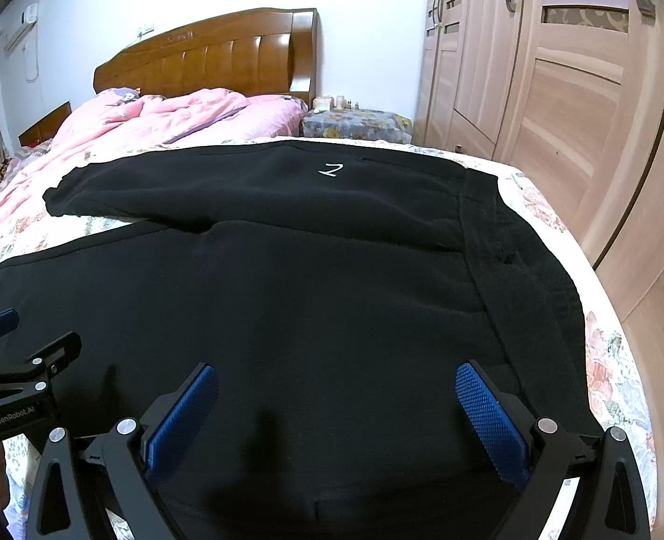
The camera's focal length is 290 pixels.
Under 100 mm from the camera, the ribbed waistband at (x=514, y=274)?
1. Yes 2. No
2
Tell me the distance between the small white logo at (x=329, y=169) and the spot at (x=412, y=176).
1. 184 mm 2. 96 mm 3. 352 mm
2
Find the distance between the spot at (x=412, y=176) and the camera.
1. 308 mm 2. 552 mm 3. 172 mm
1
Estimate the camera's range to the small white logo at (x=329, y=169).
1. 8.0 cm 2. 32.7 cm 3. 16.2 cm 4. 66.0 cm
2
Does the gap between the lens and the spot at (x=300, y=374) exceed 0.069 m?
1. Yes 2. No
1
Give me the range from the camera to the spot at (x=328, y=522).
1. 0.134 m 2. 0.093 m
2
